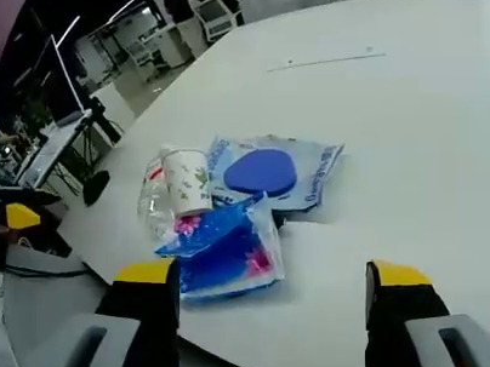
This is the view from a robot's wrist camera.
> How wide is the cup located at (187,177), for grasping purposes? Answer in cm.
Just about 5.5 centimetres.
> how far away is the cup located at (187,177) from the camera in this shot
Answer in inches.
Somewhere near 12.2 inches.
